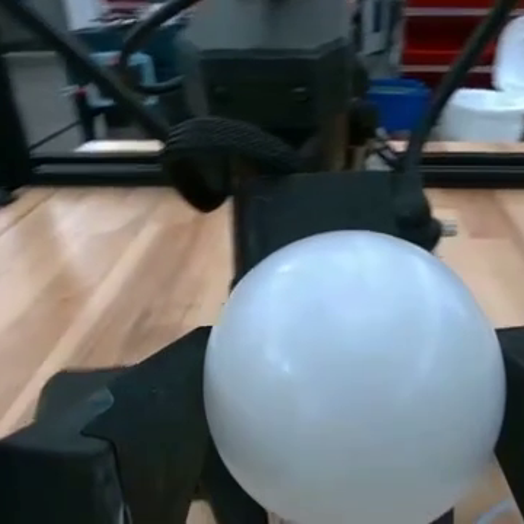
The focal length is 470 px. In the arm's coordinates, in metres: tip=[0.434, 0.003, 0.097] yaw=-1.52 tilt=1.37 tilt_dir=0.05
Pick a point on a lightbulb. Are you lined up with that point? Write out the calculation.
Lightbulb: pixel (352, 384)
Spot straight below the gripper: (345, 341)
Error right in the image ≈ -0.002 m
Error up in the image ≈ -0.031 m
Image right, in the arm's axes = (cos(yaw), sin(yaw)) = (cos(-1.52), sin(-1.52)) = (0.051, -0.999)
Image up, in the arm's axes = (-sin(yaw), cos(yaw)) = (0.999, 0.051)
Move = error right × image right + error up × image up = -0.002 × (0.051, -0.999) + (-0.031) × (0.999, 0.051) = (-0.031, 0.000) m
New position = tip + move = (0.434, 0.003) + (-0.031, 0.000) = (0.403, 0.003) m
Distance to move = √((-0.031)² + 0.000²) = 0.031 m
Lined up (within 0.02 m)? 0.031 ≥ 0.02, so no
